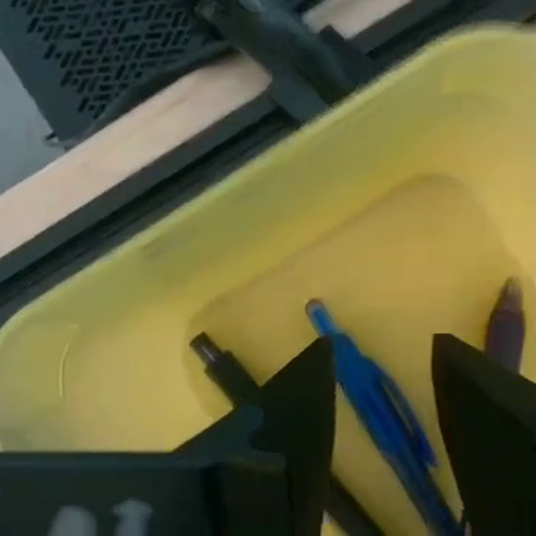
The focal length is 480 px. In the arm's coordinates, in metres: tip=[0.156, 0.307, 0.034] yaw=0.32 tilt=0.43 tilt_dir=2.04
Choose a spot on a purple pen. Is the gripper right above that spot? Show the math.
Purple pen: at (506, 319)
Going straight down, the gripper lands at: (379, 345)
Error right in the image ≈ 0.037 m
Error up in the image ≈ 0.008 m
Image right, in the arm's axes = (cos(yaw), sin(yaw)) = (cos(0.32), sin(0.32)) = (0.949, 0.315)
Image up, in the arm's axes = (-sin(yaw), cos(yaw)) = (-0.315, 0.949)
Move = error right · image right + error up · image up = 0.037 · (0.949, 0.315) + 0.008 · (-0.315, 0.949) = (0.033, 0.019) m
Goal = tip + move = (0.156, 0.307) + (0.033, 0.019) = (0.189, 0.326) m
Length of the move = √(0.033² + 0.019²) = 0.038 m
Lined up (within 0.02 m)? 0.038 ≥ 0.02, so no
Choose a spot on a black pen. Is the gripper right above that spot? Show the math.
Black pen: at (218, 365)
Going straight down, the gripper lands at: (379, 345)
Error right in the image ≈ -0.048 m
Error up in the image ≈ -0.006 m
Image right, in the arm's axes = (cos(yaw), sin(yaw)) = (cos(0.32), sin(0.32)) = (0.949, 0.315)
Image up, in the arm's axes = (-sin(yaw), cos(yaw)) = (-0.315, 0.949)
Move = error right · image right + error up · image up = -0.048 · (0.949, 0.315) + (-0.006) · (-0.315, 0.949) = (-0.044, -0.021) m
Goal = tip + move = (0.156, 0.307) + (-0.044, -0.021) = (0.112, 0.286) m
Length of the move = √((-0.044)² + (-0.021)²) = 0.049 m
Lined up (within 0.02 m)? 0.049 ≥ 0.02, so no
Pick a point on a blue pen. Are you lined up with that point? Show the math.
Blue pen: at (371, 402)
Going straight down, the gripper lands at: (379, 345)
Error right in the image ≈ -0.002 m
Error up in the image ≈ -0.017 m
Image right, in the arm's axes = (cos(yaw), sin(yaw)) = (cos(0.32), sin(0.32)) = (0.949, 0.315)
Image up, in the arm's axes = (-sin(yaw), cos(yaw)) = (-0.315, 0.949)
Move = error right · image right + error up · image up = -0.002 · (0.949, 0.315) + (-0.017) · (-0.315, 0.949) = (0.003, -0.017) m
Goal = tip + move = (0.156, 0.307) + (0.003, -0.017) = (0.159, 0.290) m
Length of the move = √(0.003² + (-0.017)²) = 0.017 m
Lined up (within 0.02 m)? 0.017 < 0.02, so yes
